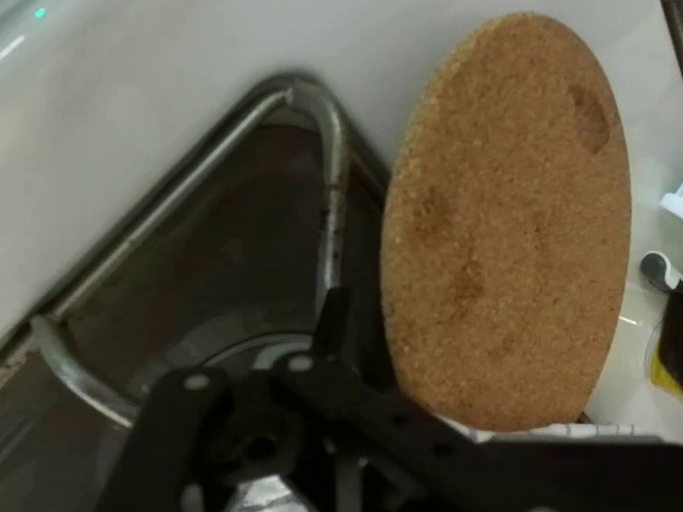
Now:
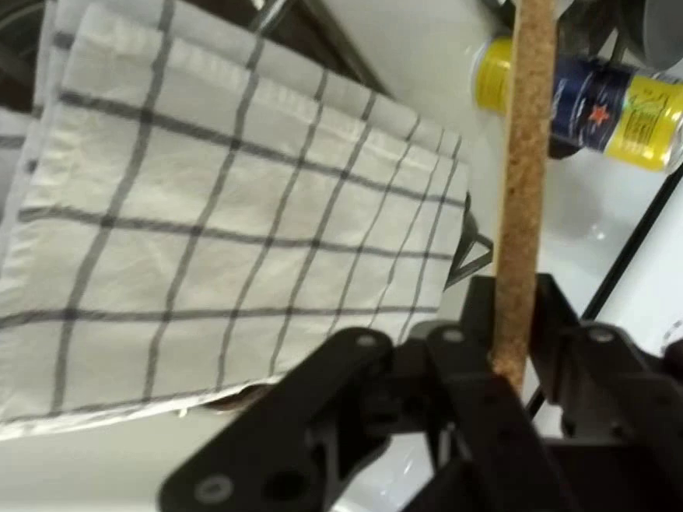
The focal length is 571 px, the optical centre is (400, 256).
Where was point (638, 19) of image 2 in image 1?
out of view
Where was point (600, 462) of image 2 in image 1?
on the gripper
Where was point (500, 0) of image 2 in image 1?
[676, 284]
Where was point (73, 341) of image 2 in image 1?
out of view
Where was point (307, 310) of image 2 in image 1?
out of view
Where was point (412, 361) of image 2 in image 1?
on the gripper
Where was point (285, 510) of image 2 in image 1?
on the gripper
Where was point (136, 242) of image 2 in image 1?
out of view
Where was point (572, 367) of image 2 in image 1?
on the gripper
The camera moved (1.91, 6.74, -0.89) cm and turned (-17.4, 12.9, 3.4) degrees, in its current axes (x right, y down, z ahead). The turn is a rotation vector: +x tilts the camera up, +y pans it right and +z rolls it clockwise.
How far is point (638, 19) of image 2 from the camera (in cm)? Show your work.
In image 1: out of view, so can't triangulate
Estimated depth: about 40.2 cm
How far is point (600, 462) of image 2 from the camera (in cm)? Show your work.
In image 1: it moves with the camera, so can't triangulate
Estimated depth: about 9.1 cm
